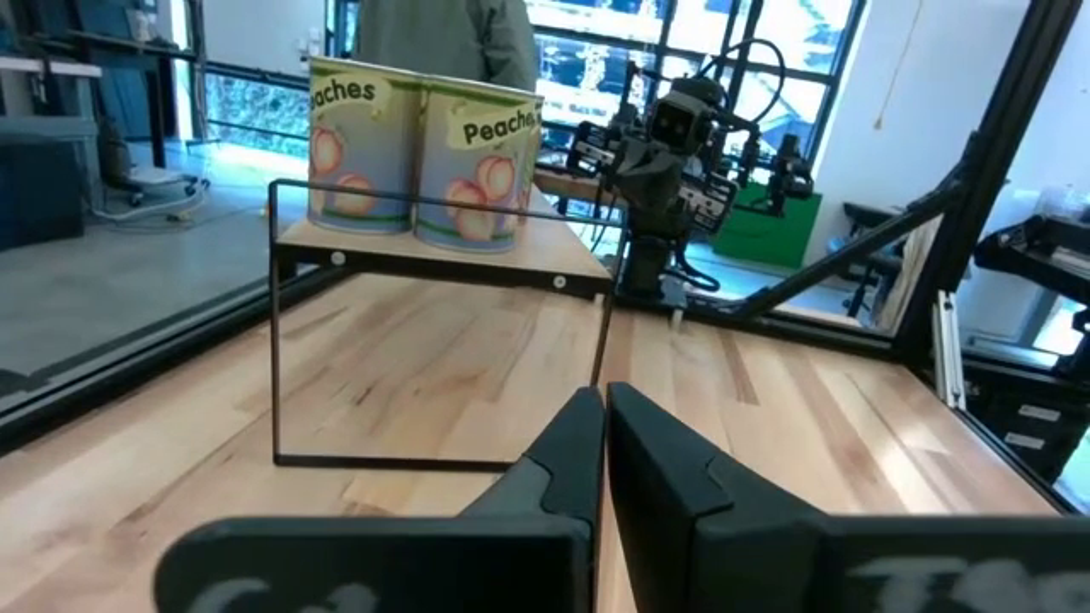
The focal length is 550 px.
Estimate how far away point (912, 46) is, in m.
3.416
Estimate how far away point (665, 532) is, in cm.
6.9
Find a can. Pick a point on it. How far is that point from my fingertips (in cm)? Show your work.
Where the fingertips would meet: pixel (601, 408), depth ≈ 11.0 cm
Can: pixel (365, 94), depth ≈ 31.5 cm
Forward = object depth − fingertip depth = 31.5 − 11.0 = 20.5 cm
Right of the fingertips ≈ -11.6 cm
Down from the fingertips ≈ -14.4 cm
Distance = √(forward² + right² + down²) = √(20.5² + (-11.6)² + (-14.4)²) = 27.6 cm
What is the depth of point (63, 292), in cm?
218.6
